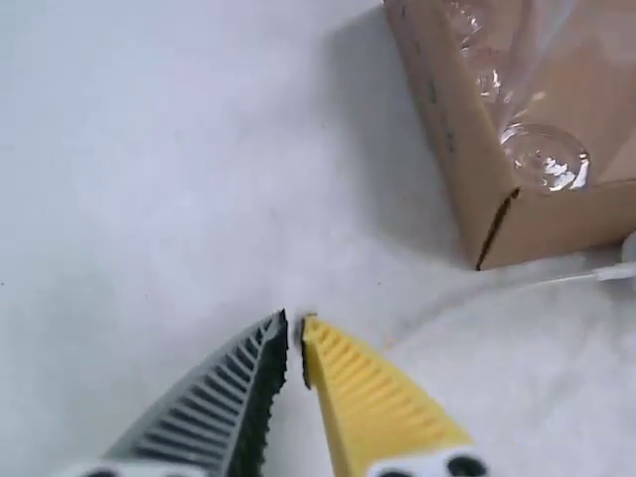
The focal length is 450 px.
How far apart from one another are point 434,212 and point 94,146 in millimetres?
164

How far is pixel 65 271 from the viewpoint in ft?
0.607

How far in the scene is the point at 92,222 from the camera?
0.198 m

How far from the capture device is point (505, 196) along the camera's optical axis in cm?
11.7

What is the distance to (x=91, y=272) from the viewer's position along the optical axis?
7.25 inches

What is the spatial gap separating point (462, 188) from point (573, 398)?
0.076m

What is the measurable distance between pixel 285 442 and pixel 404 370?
0.046 meters

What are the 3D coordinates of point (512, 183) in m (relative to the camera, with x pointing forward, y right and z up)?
(0.115, 0.050, 0.015)

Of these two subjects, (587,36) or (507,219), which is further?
(587,36)

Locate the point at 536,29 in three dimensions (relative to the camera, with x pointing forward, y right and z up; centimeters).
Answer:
(20.7, 10.0, 9.7)

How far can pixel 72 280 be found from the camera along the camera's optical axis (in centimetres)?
18.3

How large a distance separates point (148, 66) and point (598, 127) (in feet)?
0.719

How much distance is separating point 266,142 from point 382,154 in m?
0.054

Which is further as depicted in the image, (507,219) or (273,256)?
(273,256)

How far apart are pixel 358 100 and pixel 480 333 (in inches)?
4.65

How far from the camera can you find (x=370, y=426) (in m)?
0.091

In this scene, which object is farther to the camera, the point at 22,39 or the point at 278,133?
the point at 22,39

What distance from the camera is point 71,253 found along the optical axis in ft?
0.618

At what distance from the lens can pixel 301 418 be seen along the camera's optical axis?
5.84 inches

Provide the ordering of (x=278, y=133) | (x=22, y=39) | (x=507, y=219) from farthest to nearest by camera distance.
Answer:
(x=22, y=39)
(x=278, y=133)
(x=507, y=219)

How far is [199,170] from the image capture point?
20.3 cm

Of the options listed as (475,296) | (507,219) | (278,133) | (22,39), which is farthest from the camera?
(22,39)

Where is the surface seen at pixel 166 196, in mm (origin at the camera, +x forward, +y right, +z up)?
(198, -67, 19)
